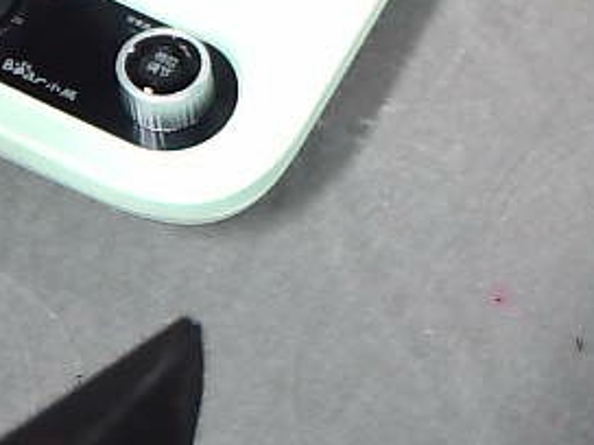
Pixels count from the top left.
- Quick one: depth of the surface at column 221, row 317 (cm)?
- about 40.0 cm
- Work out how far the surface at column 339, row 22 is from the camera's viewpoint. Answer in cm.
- about 39.3 cm
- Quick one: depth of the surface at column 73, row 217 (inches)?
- about 16.3 in
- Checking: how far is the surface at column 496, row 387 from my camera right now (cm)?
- about 39.1 cm
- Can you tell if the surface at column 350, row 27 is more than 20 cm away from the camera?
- yes
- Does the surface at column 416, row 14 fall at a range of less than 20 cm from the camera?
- no
